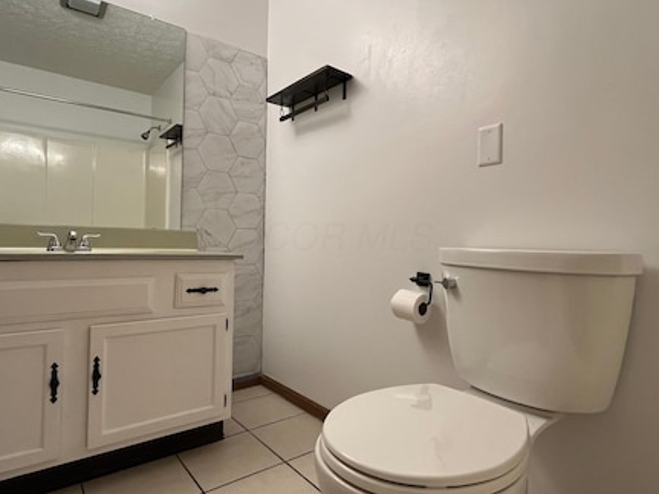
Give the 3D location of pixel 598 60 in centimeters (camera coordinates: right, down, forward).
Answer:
(66, -46, 92)

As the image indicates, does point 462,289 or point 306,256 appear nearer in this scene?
point 462,289

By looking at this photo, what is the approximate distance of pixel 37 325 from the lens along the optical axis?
1.15 meters

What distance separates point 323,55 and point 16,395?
5.59 feet

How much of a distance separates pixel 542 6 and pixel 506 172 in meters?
0.45

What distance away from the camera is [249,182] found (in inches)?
83.5

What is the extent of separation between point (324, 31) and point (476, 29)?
2.73 ft

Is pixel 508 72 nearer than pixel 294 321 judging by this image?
Yes

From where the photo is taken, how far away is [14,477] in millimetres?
1178

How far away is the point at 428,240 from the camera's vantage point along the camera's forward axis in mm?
1313

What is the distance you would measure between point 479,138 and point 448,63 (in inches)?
11.5

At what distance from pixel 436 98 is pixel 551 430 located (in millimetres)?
1042

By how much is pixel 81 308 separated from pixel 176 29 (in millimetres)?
1433

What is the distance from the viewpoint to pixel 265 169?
217 cm

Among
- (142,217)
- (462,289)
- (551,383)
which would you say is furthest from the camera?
(142,217)

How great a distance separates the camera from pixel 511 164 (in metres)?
1.09

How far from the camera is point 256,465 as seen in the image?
4.65 ft

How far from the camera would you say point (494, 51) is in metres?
1.12

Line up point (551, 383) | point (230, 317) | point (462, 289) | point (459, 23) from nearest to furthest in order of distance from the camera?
point (551, 383) → point (462, 289) → point (459, 23) → point (230, 317)

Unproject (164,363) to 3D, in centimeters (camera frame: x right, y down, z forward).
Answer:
(-58, 40, 137)

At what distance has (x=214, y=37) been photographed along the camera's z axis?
200 cm

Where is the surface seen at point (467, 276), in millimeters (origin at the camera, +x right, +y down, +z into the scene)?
(364, 74, 1010)
